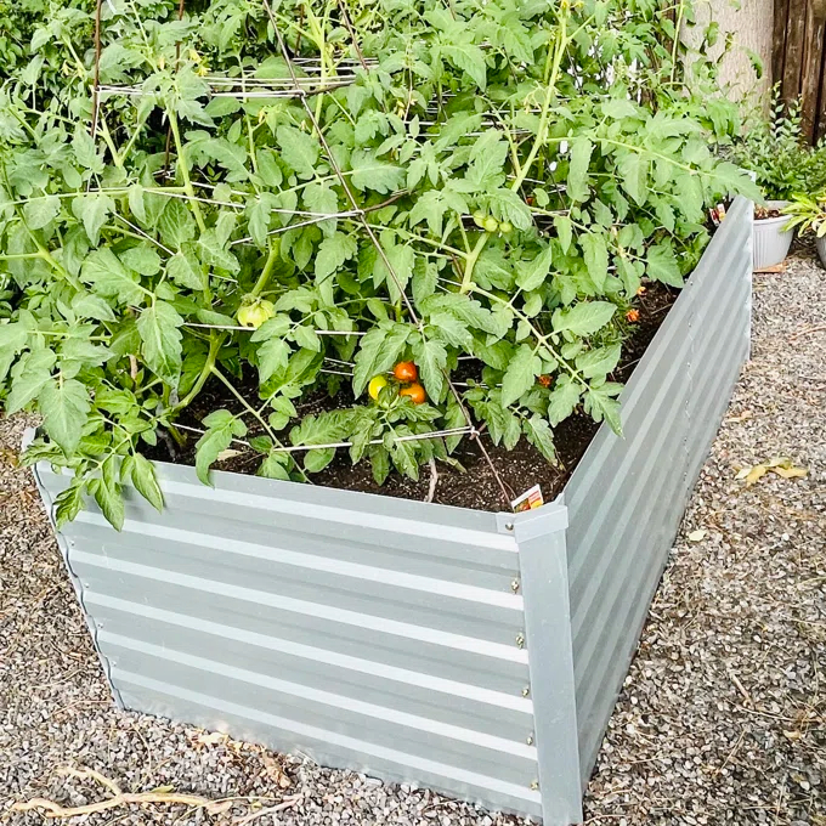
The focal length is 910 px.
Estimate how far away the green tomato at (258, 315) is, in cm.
127.3
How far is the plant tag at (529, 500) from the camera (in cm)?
121.0
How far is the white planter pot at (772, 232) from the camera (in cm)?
319.5
